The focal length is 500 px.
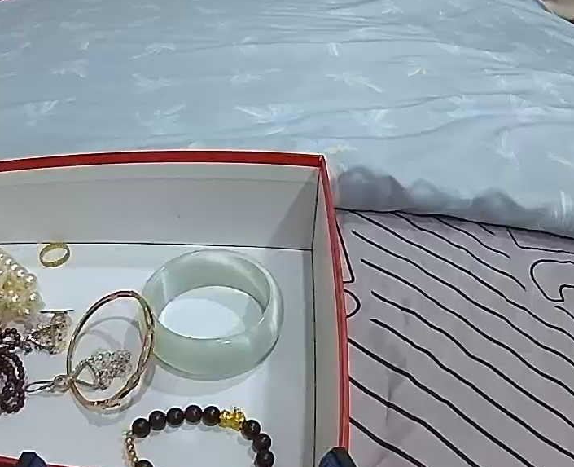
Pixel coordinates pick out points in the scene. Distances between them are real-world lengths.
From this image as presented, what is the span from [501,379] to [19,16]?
2.529ft

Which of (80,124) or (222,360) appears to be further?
(80,124)

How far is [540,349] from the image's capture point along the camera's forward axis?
10.20 inches

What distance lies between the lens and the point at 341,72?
1.487 feet

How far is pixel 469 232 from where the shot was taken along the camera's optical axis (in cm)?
33.4

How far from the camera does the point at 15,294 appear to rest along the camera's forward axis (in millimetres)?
238

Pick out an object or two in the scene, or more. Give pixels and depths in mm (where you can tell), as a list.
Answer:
- smooth pale-green jade bangle (221,310)
- thin gold bangle (111,359)
- dark bead bracelet (205,436)
- striped lilac bedsheet (506,407): 228 mm

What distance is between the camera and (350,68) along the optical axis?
1.529 feet

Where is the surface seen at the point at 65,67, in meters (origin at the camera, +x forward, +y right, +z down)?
(0.456, -0.210, -0.176)

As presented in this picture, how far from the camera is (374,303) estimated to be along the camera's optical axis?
0.909 feet

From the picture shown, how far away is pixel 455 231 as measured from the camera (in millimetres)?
333

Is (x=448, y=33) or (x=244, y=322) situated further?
(x=448, y=33)

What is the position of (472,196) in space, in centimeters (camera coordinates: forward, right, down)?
(32.7, 12.6, -2.9)

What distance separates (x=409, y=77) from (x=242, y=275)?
297 millimetres

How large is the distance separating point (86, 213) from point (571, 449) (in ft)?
0.997

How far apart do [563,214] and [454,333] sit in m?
0.148

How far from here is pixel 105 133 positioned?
347 mm

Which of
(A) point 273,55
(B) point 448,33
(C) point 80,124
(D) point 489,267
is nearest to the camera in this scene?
(D) point 489,267
